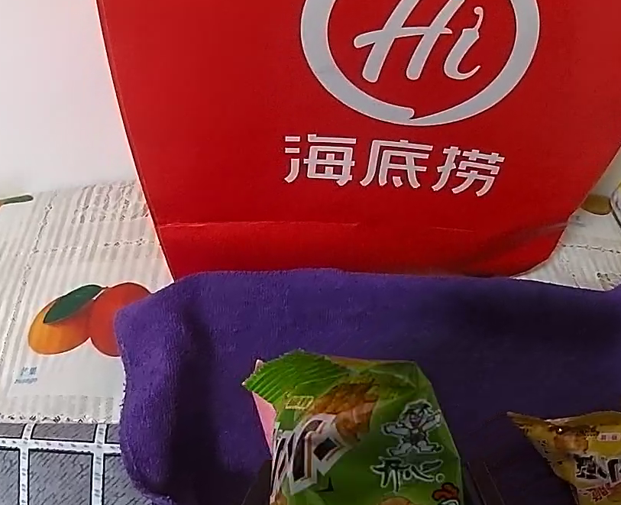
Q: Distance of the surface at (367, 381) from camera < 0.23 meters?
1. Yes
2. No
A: 1. Yes
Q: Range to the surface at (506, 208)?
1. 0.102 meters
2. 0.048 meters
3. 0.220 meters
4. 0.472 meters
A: 3. 0.220 meters
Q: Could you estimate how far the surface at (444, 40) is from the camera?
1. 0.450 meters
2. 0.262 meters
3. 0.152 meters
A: 3. 0.152 meters
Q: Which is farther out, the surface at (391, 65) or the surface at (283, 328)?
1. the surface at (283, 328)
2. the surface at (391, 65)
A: 1. the surface at (283, 328)
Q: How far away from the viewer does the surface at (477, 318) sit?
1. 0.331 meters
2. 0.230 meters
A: 2. 0.230 meters
